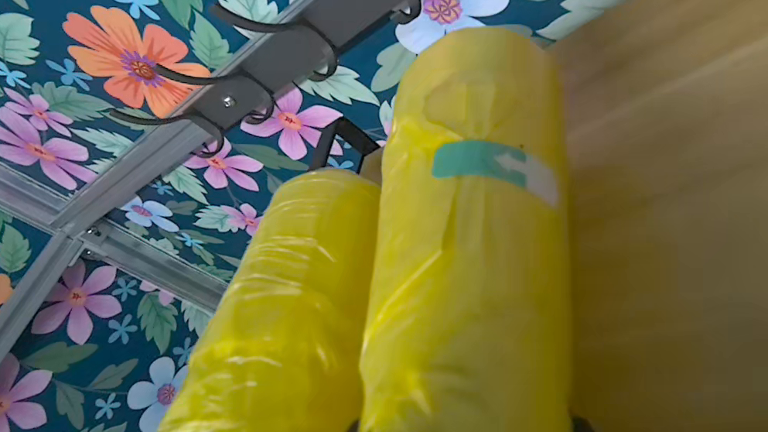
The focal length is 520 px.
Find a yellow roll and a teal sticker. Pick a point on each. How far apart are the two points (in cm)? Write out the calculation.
Yellow roll: at (464, 428), depth ≈ 7.9 cm
Teal sticker: at (474, 157), depth ≈ 10.9 cm
Offset across the image ≈ 3.8 cm
Depth offset = 10.9 − 7.9 = 3.0 cm
Distance = √(offset across the image² + depth offset²) = √(3.8² + 3.0²) = 4.8 cm
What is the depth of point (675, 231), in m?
0.129
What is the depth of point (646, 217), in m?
0.137
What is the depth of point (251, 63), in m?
0.345
